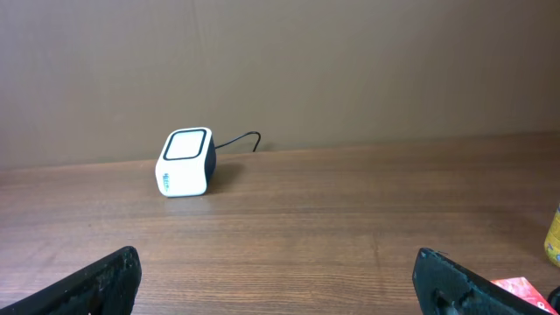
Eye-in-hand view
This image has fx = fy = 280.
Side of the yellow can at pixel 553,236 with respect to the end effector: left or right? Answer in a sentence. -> In the photo, the yellow can at pixel 553,236 is found to the right of the gripper.
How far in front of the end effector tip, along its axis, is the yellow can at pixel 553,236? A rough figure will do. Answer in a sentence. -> To be level with the yellow can at pixel 553,236, the gripper must still advance 6 in.
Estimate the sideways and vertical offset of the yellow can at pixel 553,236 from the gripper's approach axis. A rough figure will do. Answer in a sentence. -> The in-plane displacement from the gripper axis to the yellow can at pixel 553,236 amounts to 11 in right and 5 in down.
